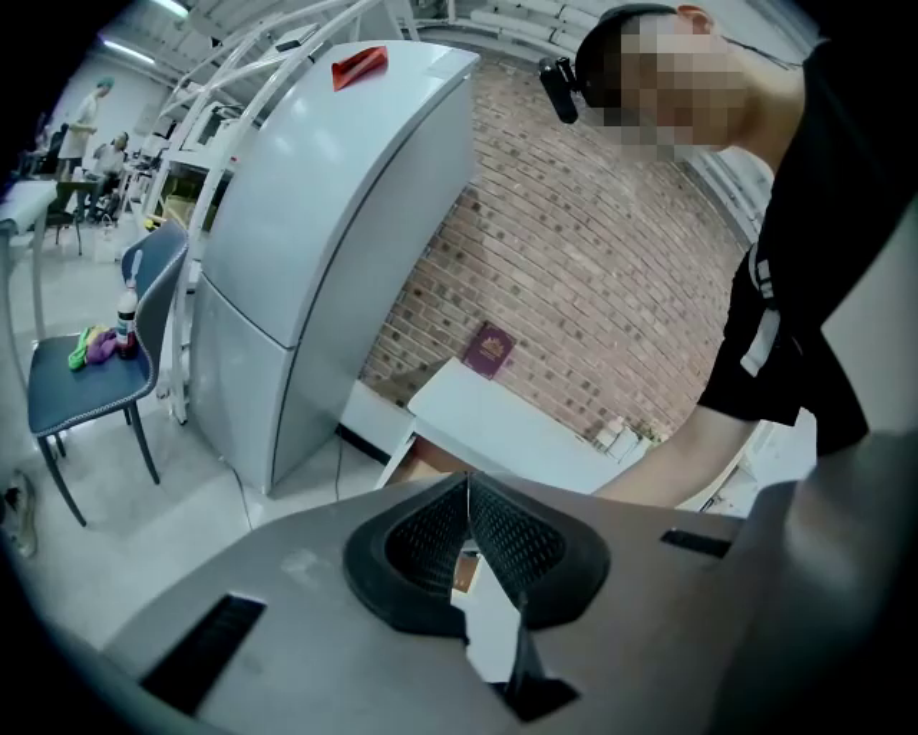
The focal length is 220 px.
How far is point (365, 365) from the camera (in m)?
1.04
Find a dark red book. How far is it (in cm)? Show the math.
Location: (492, 343)
Endpoints: (473, 340), (504, 360)
Span in pixels = sqrt((504 - 473)^2 + (360 - 340)^2) = 37 px
Real span ≈ 15.6 cm
Depth = focal length * real span / span in pixels = 220 * 15.6 / 37 = 92.8 cm
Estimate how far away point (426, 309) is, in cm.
96.1
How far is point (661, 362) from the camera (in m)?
0.91
